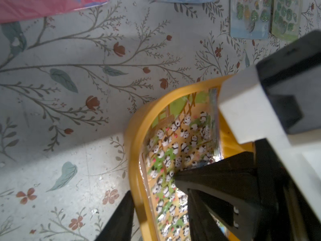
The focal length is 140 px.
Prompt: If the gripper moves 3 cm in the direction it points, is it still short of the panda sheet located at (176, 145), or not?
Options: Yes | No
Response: Yes

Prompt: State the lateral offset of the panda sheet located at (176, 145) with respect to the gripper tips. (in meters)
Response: Right: 0.017 m

